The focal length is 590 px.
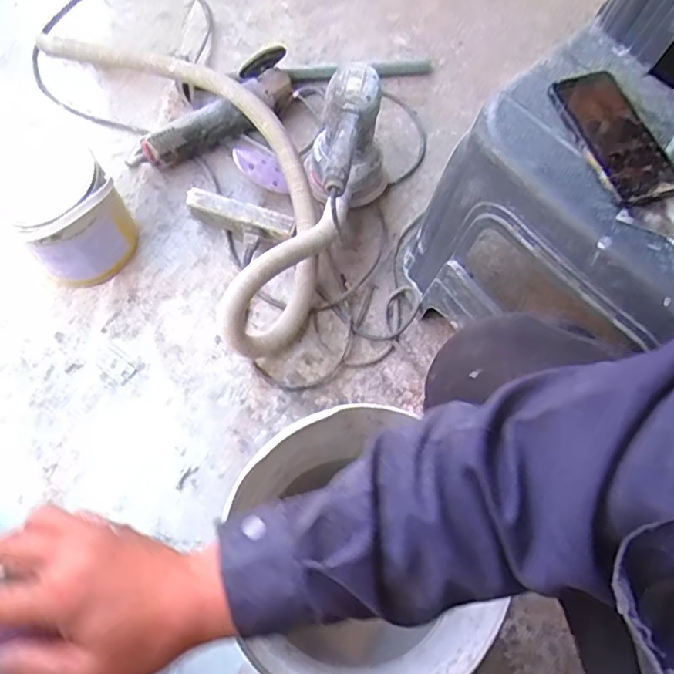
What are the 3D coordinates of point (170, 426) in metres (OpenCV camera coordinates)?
(-0.232, 0.124, 0.823)

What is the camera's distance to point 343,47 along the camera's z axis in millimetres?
1125

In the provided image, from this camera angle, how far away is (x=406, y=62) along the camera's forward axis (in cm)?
111.6

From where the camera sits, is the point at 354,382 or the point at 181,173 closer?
the point at 354,382

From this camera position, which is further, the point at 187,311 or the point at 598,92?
the point at 187,311

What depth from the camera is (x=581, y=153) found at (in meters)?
0.60

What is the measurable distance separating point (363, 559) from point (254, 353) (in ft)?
1.61

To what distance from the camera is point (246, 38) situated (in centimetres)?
111.5

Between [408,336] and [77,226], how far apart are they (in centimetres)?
48.8

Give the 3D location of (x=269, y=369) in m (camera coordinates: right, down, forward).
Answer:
(-0.098, 0.046, 0.858)

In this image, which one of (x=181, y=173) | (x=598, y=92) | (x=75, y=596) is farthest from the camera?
(x=181, y=173)

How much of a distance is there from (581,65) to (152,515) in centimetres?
75.0

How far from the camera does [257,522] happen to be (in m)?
0.39

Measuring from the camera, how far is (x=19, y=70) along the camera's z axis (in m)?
1.07

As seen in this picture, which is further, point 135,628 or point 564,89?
point 564,89

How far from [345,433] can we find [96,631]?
0.32 meters

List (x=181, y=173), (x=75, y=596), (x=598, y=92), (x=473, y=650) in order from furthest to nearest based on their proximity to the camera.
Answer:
(x=181, y=173) > (x=598, y=92) > (x=473, y=650) > (x=75, y=596)

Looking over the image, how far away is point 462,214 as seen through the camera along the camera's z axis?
70.7 cm

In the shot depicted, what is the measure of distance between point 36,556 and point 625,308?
1.780ft

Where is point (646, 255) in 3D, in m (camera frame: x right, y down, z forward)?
(0.295, -0.077, 0.564)

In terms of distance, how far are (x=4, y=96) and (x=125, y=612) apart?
1007 mm

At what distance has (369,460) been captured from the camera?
0.39m

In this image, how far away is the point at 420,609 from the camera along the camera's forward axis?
38.1cm
